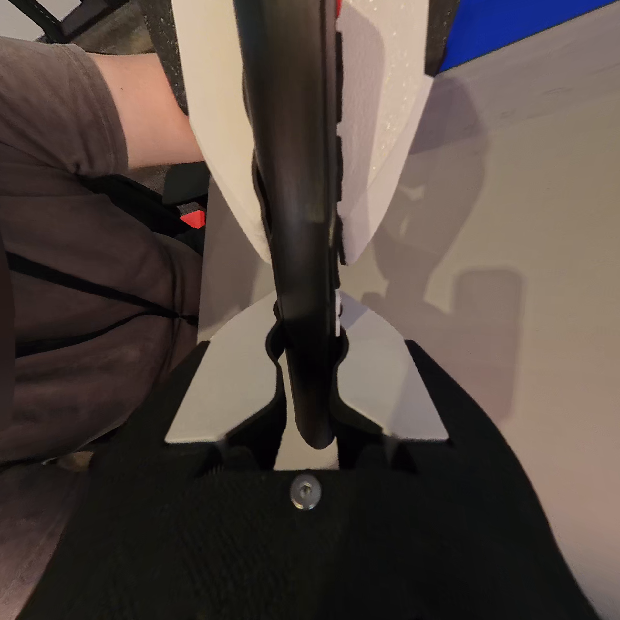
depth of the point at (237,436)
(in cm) 6.5 cm
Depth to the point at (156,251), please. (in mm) 388 mm
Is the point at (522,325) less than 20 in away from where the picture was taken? Yes
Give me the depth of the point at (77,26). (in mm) 1214 mm
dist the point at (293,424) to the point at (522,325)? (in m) 0.233 m
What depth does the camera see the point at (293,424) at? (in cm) 28.2 cm
